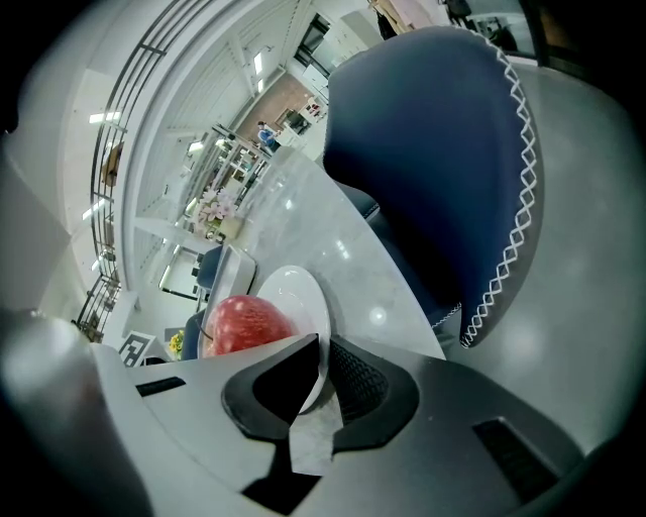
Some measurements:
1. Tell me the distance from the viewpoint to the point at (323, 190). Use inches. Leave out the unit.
7.9
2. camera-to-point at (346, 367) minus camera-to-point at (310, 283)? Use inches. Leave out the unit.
-2.3
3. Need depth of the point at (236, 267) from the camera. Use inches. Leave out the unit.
13.7
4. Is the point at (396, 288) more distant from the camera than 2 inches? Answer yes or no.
Yes
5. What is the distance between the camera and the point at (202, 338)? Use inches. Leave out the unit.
16.1
